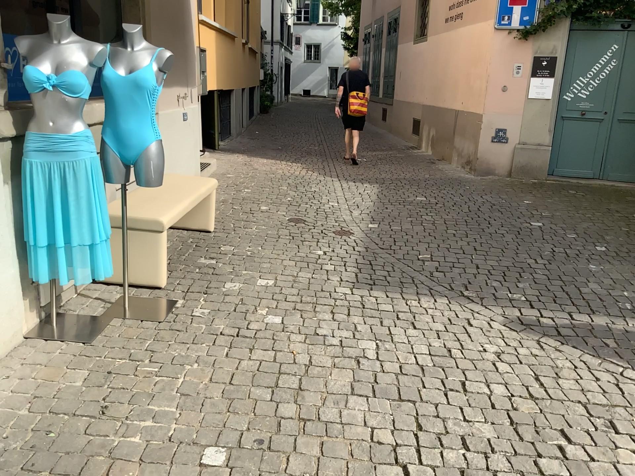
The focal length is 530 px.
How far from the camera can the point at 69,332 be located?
276cm

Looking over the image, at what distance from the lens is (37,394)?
7.36ft

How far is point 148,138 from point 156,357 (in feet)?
3.71

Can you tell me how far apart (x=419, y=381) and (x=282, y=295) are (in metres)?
1.21

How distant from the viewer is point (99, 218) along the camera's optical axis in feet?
8.65

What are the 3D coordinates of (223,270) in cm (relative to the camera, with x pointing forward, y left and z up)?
(384, 65, -23)

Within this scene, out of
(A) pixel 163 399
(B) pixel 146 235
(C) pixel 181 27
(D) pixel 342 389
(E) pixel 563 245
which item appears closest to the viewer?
(A) pixel 163 399

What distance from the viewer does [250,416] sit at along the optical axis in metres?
2.23

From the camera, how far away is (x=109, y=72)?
266 centimetres

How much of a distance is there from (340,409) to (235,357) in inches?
25.0

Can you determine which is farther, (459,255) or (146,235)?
(459,255)

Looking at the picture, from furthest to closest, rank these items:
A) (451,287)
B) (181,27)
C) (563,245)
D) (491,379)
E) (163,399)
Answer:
1. (563,245)
2. (181,27)
3. (451,287)
4. (491,379)
5. (163,399)

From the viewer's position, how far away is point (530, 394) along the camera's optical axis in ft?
8.47

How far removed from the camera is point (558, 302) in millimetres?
3703

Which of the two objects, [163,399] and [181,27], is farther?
[181,27]

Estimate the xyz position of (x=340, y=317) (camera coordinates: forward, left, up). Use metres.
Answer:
(3.25, -0.17, -0.49)

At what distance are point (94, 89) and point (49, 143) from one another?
1.31 ft

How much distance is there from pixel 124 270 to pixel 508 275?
285 centimetres

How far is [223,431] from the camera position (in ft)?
6.96

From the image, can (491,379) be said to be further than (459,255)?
No

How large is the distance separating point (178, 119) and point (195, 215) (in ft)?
3.45

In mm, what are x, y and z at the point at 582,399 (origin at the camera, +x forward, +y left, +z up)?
(2574, -1318, -784)

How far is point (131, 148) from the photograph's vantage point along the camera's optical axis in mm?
2775
